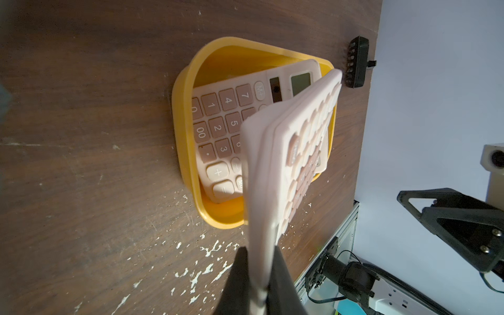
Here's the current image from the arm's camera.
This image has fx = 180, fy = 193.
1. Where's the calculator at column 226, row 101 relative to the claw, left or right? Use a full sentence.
Relative to the gripper, the calculator at column 226, row 101 is on the left.
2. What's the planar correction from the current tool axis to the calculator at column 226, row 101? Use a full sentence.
To line the gripper up with the calculator at column 226, row 101 in its own frame, it should move 2.5 centimeters left and 5.6 centimeters up.
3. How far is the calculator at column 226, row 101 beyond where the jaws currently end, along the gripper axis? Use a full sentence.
The calculator at column 226, row 101 lies ahead of the gripper tips, along the gripper axis, by 10.8 centimeters.
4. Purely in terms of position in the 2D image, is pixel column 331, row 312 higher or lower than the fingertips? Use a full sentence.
Pixel column 331, row 312 is lower in the 2D image.
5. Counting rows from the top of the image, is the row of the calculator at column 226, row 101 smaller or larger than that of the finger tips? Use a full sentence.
The row number is smaller for the calculator at column 226, row 101.
